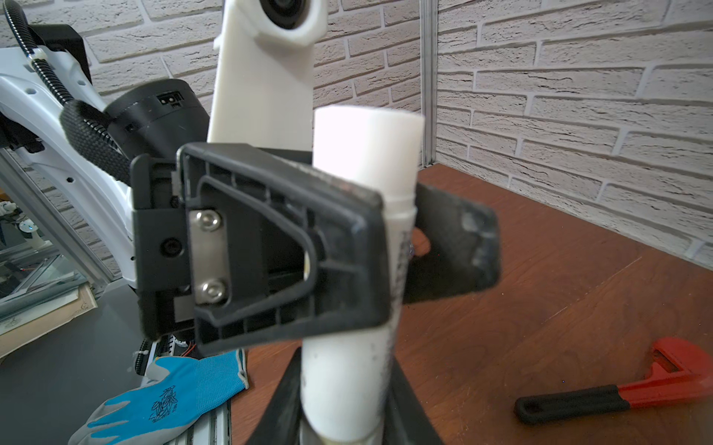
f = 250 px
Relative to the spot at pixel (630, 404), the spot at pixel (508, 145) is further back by 14.8 inches.
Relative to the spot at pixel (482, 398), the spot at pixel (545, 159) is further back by 10.5 inches.
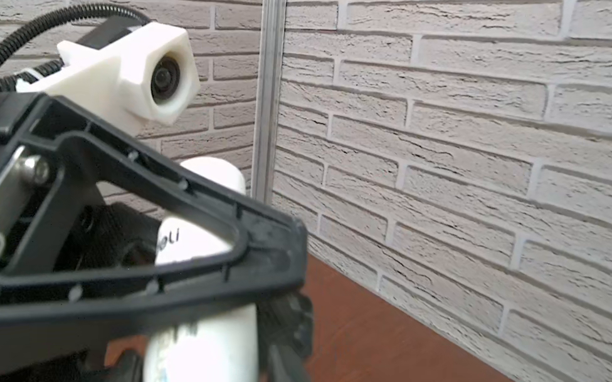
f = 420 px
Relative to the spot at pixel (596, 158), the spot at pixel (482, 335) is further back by 5.0 inches.
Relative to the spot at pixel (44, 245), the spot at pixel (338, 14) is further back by 26.1 inches.
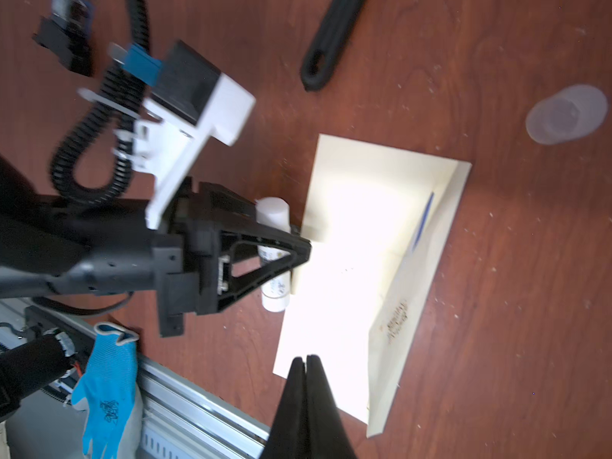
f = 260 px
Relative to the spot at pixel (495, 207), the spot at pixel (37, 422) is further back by 11.9 inches.
